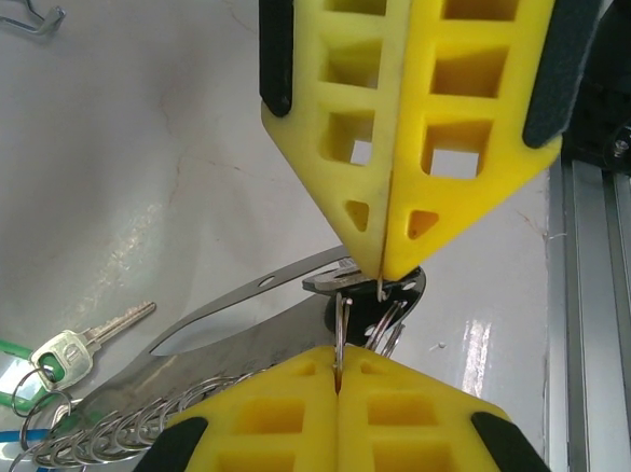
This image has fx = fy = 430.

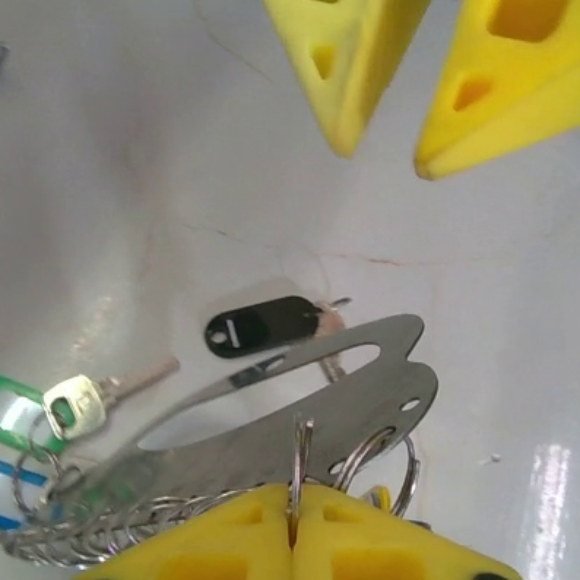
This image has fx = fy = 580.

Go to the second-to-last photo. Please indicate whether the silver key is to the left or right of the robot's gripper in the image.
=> left
